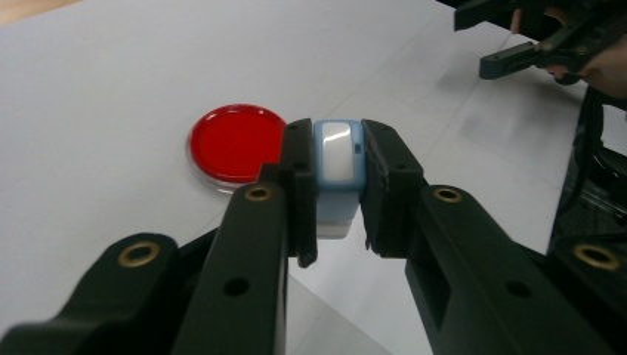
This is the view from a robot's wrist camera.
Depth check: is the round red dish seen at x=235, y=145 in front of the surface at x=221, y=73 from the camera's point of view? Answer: Yes.
